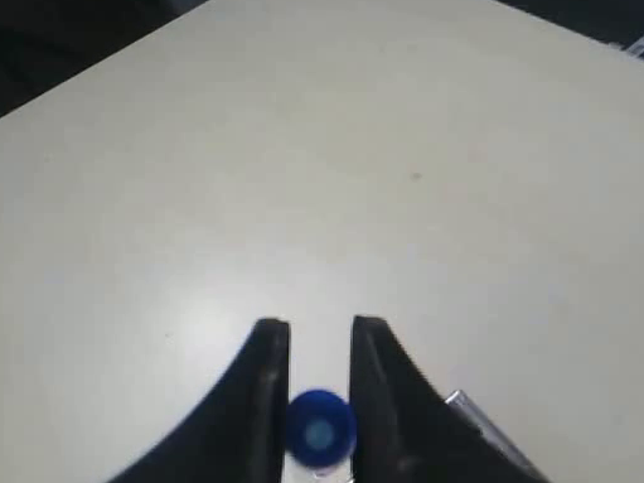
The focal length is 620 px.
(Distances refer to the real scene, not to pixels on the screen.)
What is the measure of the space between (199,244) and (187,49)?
0.303 m

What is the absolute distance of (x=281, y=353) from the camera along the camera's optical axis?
0.102m

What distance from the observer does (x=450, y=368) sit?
1.197 ft

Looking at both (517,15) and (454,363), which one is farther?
(517,15)

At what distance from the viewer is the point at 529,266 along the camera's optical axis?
0.392 meters

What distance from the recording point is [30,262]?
1.740 ft

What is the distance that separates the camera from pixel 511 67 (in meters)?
0.517

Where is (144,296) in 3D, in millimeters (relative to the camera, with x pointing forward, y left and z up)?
(468, 132, -41)

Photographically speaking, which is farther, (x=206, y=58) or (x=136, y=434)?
(x=206, y=58)

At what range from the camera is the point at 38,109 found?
694 millimetres

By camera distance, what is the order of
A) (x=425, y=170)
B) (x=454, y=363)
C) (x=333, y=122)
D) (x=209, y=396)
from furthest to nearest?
(x=333, y=122), (x=425, y=170), (x=454, y=363), (x=209, y=396)

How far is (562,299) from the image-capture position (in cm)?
37.2

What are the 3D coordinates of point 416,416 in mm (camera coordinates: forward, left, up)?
(84, -12, -23)

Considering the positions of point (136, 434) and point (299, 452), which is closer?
point (299, 452)

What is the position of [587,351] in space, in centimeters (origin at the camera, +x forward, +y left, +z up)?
(34.8, -14.6, -6.0)

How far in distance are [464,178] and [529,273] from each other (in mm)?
95

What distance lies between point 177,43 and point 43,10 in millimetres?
1633

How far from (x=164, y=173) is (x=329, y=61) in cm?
19.2

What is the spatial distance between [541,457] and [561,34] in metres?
0.363

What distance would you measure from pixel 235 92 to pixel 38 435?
1.136 feet

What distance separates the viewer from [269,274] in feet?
1.469

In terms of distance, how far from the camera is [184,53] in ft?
2.244

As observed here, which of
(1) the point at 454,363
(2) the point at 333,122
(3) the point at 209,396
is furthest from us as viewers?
(2) the point at 333,122
